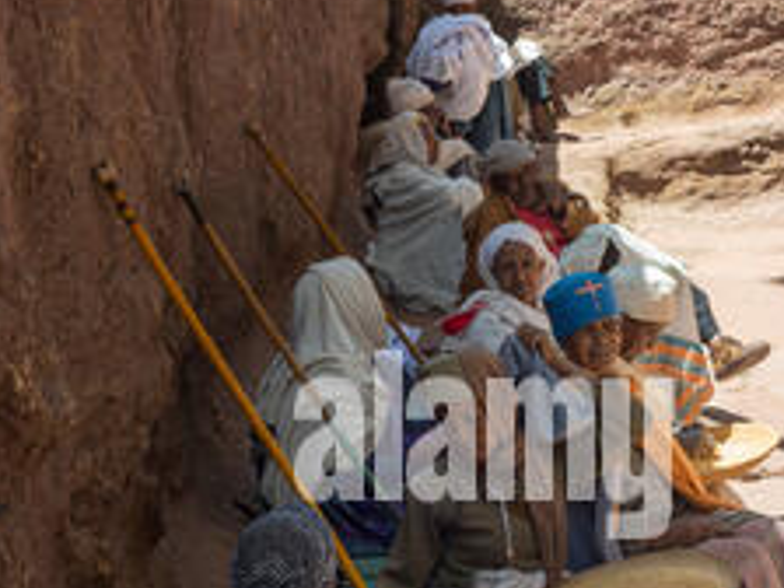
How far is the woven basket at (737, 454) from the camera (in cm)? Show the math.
Edges: (705, 477), (769, 425)
Real span ≈ 33.2 cm
Span in pixels = √((769 - 705)² + (477 - 425)²) = 82 px
Focal length ≈ 1570 px
Distance = focal length · real span / span in pixels = 1570 · 33.2 / 82 = 635.7 cm
